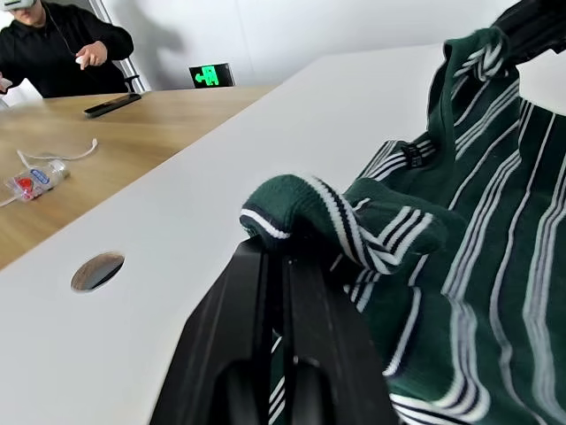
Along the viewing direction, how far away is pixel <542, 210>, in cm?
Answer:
Looks like 18.8 cm.
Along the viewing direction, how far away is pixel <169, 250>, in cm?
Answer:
Looks like 25.4 cm.
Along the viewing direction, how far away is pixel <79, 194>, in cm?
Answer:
Looks like 39.2 cm.
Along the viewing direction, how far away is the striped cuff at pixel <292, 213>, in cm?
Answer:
Looks like 7.3 cm.
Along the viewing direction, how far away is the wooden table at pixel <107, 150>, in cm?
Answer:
Looks like 51.4 cm.
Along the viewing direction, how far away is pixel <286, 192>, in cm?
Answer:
Looks like 7.6 cm.
